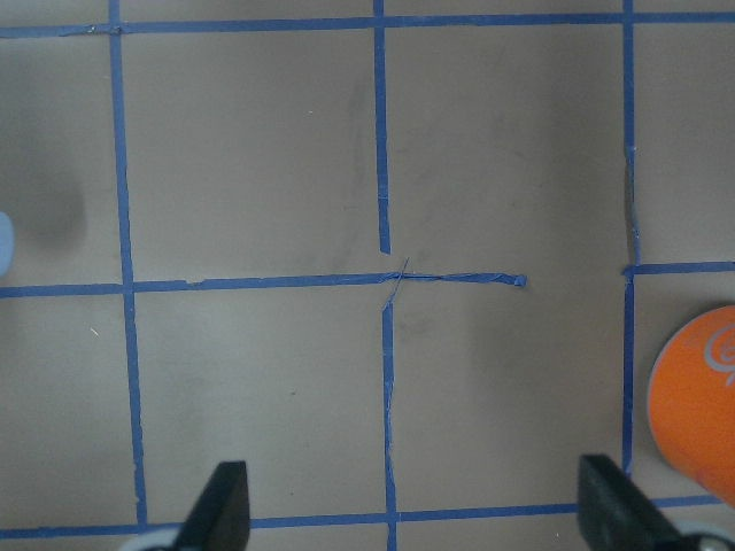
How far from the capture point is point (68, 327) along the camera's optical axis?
503mm

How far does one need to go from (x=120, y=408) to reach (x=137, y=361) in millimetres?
49

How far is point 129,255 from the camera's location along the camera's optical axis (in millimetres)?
500

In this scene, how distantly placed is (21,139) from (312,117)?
268 millimetres

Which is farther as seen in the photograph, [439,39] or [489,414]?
[489,414]

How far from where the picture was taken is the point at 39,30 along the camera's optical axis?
1.576 feet

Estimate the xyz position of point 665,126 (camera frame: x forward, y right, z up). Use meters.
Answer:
(0.508, 0.284, 0.144)

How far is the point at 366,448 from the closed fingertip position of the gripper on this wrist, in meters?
0.380

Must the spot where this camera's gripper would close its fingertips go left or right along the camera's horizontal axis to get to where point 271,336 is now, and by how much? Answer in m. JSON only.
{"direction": "left", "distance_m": 0.105}

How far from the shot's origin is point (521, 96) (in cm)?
50.1

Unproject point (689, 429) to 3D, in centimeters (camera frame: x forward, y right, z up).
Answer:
(45.5, 27.5, -13.1)

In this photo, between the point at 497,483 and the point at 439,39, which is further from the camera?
the point at 497,483

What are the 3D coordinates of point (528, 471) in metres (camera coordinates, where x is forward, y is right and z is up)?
(0.532, 0.160, -0.194)

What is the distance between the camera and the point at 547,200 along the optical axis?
51.0cm

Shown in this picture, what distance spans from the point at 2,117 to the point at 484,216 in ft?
1.491

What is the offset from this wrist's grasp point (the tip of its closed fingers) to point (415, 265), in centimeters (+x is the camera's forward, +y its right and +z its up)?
(35.0, 3.2, 6.9)

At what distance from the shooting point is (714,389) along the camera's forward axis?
43.2 centimetres

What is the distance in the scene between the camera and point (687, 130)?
51.0 cm

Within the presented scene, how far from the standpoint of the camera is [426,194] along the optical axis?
0.506 meters

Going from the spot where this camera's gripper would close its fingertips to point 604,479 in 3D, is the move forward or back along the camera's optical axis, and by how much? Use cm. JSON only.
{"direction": "back", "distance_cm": 3.1}

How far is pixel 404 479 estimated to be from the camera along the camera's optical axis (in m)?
0.528

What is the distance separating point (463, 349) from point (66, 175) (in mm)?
408

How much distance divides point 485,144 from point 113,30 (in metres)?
0.357

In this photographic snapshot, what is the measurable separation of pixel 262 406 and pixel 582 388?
1.034ft
